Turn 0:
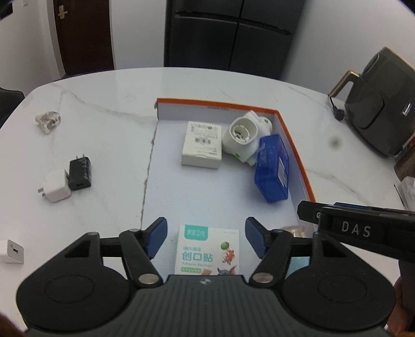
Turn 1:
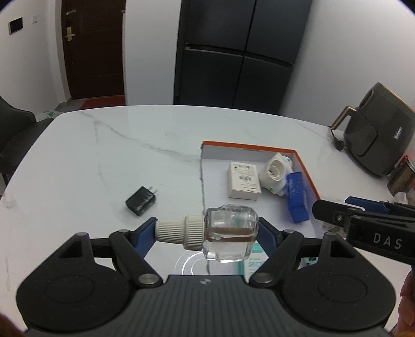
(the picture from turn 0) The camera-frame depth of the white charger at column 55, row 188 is 208 millimeters.
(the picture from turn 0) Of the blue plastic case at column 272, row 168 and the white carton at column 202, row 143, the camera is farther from the white carton.
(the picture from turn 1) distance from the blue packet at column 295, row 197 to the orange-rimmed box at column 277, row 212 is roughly 54 millimeters
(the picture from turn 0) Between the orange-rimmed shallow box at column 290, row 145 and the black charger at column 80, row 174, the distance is 325 millimeters.
